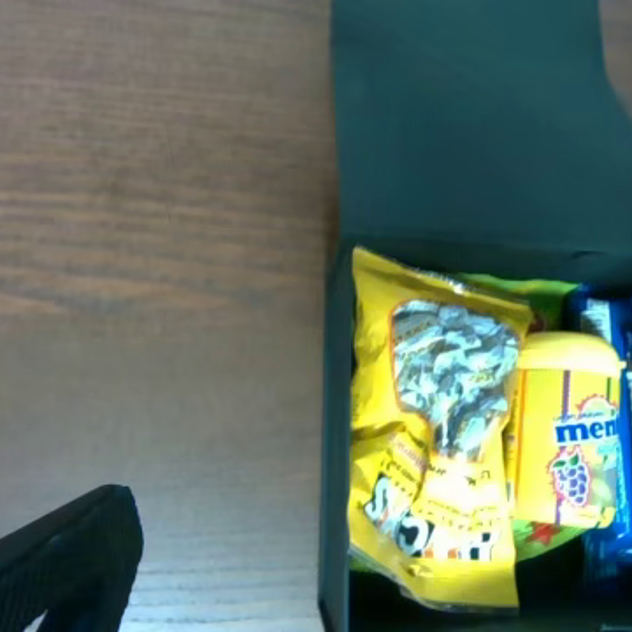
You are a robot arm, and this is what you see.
Question: With respect to the gripper, is the lid at (494,155) located on the left or on the right?
Answer: right

Question: by how far is the lid at (494,155) above or below the gripper axis in the wrist cam image
Answer: 0.5 in up

Question: Does the extended centerline of the gripper come within 0.91 in of the yellow candy bag at (439,330)? Reply YES or NO.
Answer: NO

Question: am i left of the yellow snack packet at (564,441)
Reply YES or NO.
Answer: YES

Question: How far forward along the gripper's pointing direction does the yellow candy bag at (439,330) sit relative to the gripper's fingertips?
Answer: 6.6 in

Question: How much reach is still needed along the approach axis to get level with the yellow snack packet at (564,441)?
Answer: 5.8 in

Question: The lid at (494,155): how far in front of the fingers, along the direction the hand points?
Answer: 10.0 in

